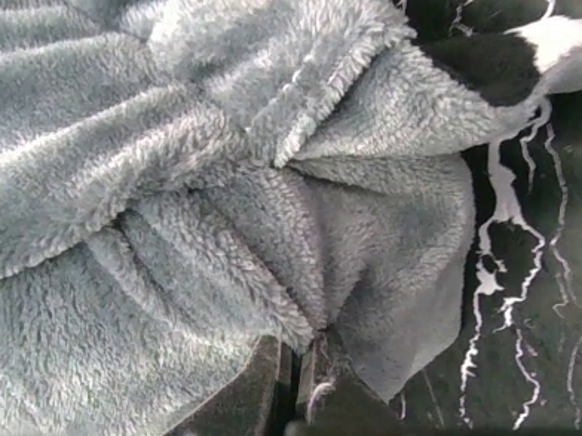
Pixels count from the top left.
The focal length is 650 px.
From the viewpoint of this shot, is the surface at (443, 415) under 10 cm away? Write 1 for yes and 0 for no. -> 0
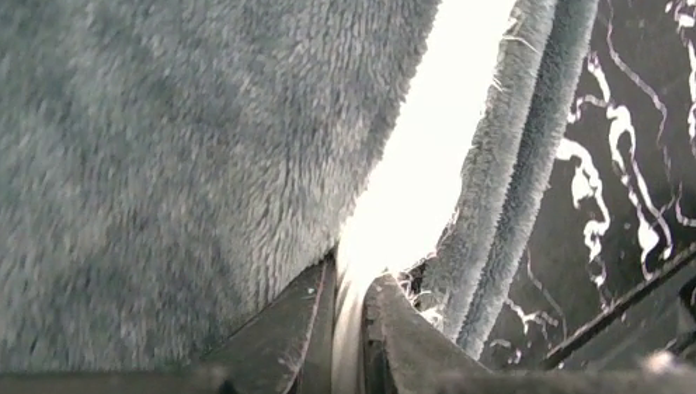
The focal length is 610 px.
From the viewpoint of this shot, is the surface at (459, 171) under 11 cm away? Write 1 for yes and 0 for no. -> 0
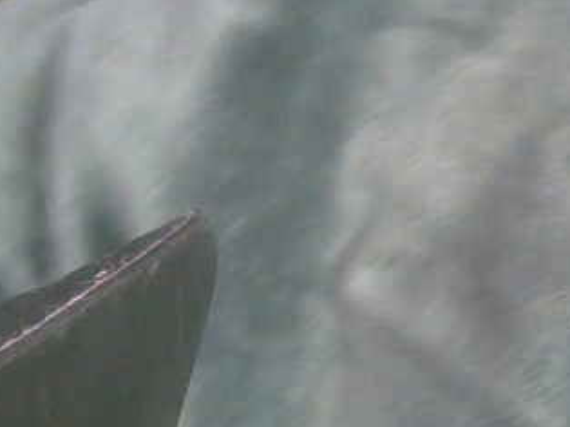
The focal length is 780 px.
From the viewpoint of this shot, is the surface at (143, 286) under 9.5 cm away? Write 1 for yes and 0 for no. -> 0
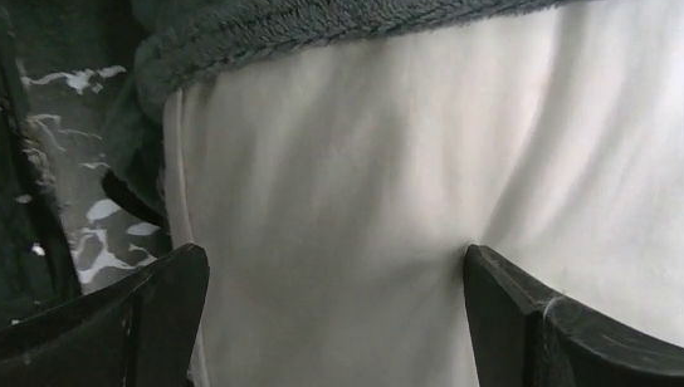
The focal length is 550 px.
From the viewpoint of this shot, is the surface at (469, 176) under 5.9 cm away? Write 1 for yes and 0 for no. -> 0
